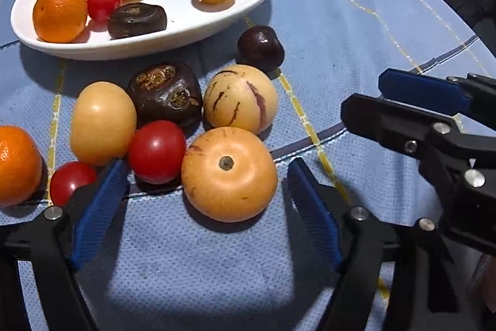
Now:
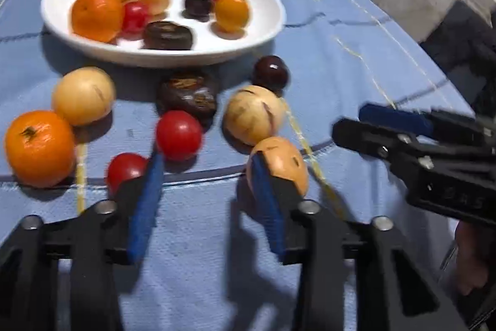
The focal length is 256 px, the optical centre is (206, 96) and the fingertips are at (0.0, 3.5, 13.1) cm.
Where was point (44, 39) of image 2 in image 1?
[21, 46]
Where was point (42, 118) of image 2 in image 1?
out of view
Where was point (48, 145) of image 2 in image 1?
[5, 163]
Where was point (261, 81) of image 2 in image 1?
[247, 58]
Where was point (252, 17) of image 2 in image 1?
out of view
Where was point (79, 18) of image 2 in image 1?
[38, 20]
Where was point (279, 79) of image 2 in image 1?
[272, 52]
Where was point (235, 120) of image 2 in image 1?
[215, 108]
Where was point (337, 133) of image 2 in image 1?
[348, 116]
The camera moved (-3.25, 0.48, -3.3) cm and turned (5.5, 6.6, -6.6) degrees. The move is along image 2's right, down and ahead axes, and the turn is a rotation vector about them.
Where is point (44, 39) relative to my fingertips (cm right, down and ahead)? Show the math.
Same point in image 1: (21, 46)
Lens distortion: too large to triangulate
Estimated depth ≈ 21.8 cm
Right of the camera ≈ -16.5 cm
Down from the camera ≈ -5.9 cm
From the fingertips = (right, down, depth) - fingertips = (-16.5, -5.9, 21.8) - (0.0, 3.5, 13.1) = (-16.5, -9.4, 8.7) cm
If I closed now, would that point be between the fingertips? no
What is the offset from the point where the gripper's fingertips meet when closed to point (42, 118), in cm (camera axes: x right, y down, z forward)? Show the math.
Same point in image 1: out of view, so can't triangulate
Estimated depth ≈ 11.8 cm
Right of the camera ≈ -8.9 cm
Down from the camera ≈ 1.2 cm
From the fingertips = (right, down, depth) - fingertips = (-8.9, 1.2, 11.8) - (0.0, 3.5, 13.1) = (-8.9, -2.3, -1.3) cm
If I closed now, would that point be between the fingertips? no
